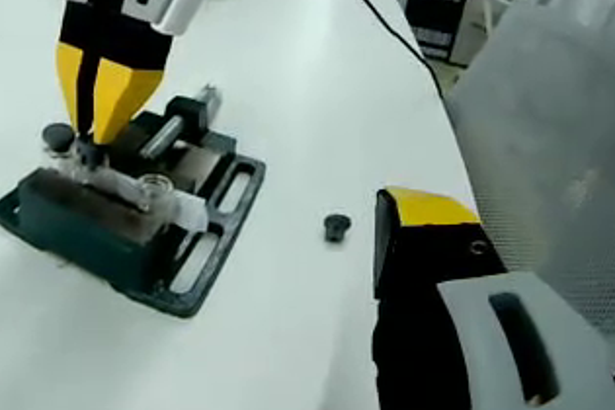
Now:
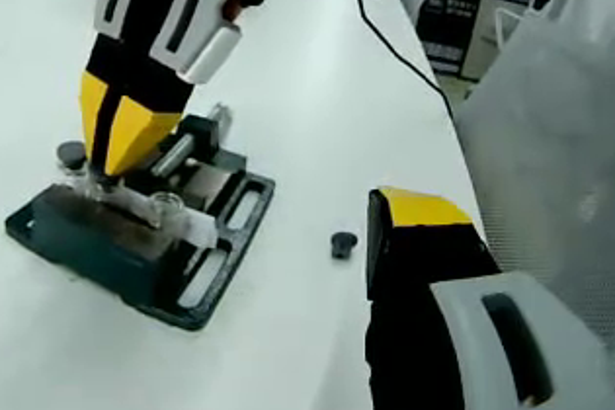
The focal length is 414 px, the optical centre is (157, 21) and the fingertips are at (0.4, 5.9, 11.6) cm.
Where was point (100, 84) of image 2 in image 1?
[75, 52]
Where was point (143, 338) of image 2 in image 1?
[134, 326]
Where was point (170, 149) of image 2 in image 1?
[158, 131]
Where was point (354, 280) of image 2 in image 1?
[350, 267]
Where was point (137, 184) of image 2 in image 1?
[124, 166]
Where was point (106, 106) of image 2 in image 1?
[84, 73]
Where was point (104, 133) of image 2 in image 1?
[86, 103]
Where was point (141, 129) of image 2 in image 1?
[122, 91]
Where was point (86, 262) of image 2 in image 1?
[74, 248]
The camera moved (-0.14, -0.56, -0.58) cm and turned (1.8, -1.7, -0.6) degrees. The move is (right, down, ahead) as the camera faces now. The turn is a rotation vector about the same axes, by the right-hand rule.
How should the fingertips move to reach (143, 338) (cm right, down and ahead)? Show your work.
Same point in image 1: (134, 326)
Lens distortion: too large to triangulate
Depth by eye ≈ 17.1 cm
Right of the camera ≈ -0.7 cm
Down from the camera ≈ 16.8 cm
From the fingertips = (right, down, depth) - fingertips = (-0.7, 16.8, 17.1) - (0.4, 5.9, 11.6) = (-1.1, 10.9, 5.5) cm
Between the fingers? no
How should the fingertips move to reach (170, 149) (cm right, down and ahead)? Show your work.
Same point in image 1: (158, 131)
Lens distortion: small
Corrected for the turn = (158, 131) rotated by (-1.8, 1.7, 0.6) degrees = (169, 145)
Shift in y = 145 - 149 = -4 px, too small to triangulate
Depth by eye ≈ 29.8 cm
Right of the camera ≈ 1.0 cm
Down from the camera ≈ 9.5 cm
From the fingertips = (right, down, depth) - fingertips = (1.0, 9.5, 29.8) - (0.4, 5.9, 11.6) = (0.6, 3.6, 18.2) cm
Between the fingers? no
